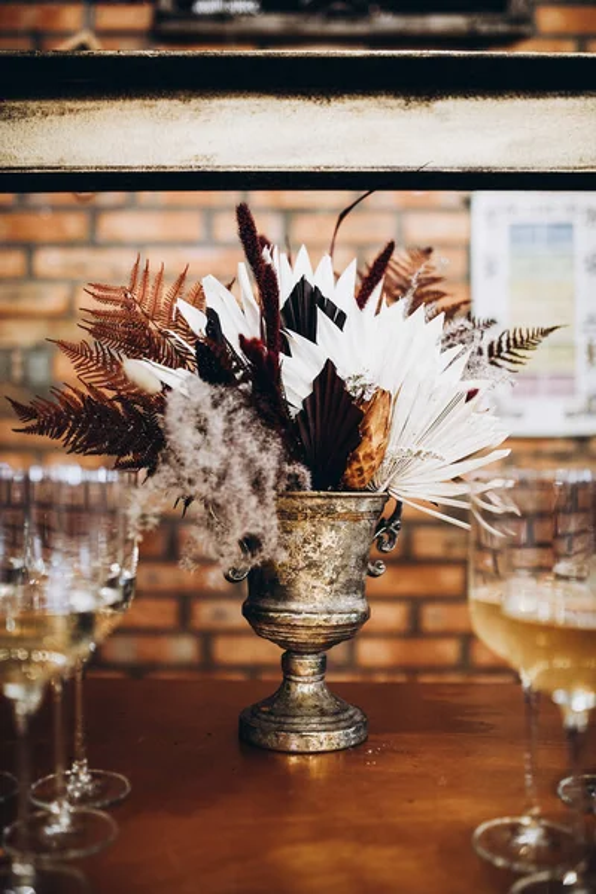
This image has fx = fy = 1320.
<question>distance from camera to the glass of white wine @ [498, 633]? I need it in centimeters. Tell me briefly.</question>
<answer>The glass of white wine @ [498, 633] sits 85.5 cm from the camera.</answer>
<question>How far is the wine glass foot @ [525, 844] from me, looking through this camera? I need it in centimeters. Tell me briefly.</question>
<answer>The wine glass foot @ [525, 844] is at a depth of 81.9 cm.</answer>
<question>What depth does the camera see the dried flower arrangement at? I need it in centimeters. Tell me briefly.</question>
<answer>The camera is separated from the dried flower arrangement by 96.0 cm.</answer>
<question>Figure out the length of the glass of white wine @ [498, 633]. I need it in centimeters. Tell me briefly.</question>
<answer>A ruler laid along the glass of white wine @ [498, 633] would read about 26.2 cm.</answer>
